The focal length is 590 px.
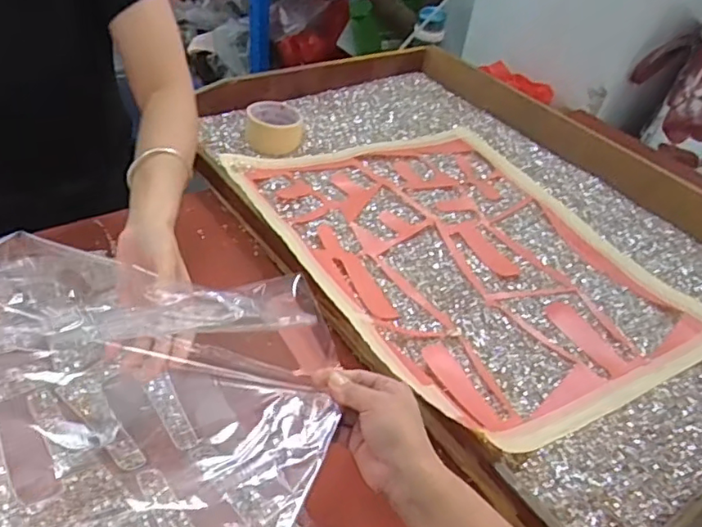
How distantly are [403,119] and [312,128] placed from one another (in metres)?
0.189

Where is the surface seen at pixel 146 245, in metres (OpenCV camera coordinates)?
(-0.191, -0.017, 0.551)

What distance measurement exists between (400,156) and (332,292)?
424 millimetres

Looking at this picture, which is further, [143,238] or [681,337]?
[681,337]

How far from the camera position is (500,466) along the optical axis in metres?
0.528

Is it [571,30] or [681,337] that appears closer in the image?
[681,337]

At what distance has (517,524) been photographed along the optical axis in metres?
0.525

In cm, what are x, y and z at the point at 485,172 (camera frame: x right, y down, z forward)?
(22.9, -15.5, 100.7)

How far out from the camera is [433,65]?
1.269 metres

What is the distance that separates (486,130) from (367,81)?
0.822ft

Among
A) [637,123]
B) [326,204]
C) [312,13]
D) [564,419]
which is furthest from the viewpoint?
[312,13]

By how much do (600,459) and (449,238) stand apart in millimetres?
365

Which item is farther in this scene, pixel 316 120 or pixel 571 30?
pixel 571 30

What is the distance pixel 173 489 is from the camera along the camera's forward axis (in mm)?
529

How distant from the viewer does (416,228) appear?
2.822 ft

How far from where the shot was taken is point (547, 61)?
1.356 meters

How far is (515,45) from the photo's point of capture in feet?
4.632

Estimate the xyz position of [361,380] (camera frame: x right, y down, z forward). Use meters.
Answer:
(0.009, 0.099, 0.502)

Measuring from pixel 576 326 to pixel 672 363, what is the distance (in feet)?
0.364

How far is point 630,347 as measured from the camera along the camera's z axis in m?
0.708

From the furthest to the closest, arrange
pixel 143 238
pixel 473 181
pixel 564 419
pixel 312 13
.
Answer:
pixel 312 13, pixel 473 181, pixel 564 419, pixel 143 238

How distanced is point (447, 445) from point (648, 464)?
0.655 feet

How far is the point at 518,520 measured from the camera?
0.524 metres
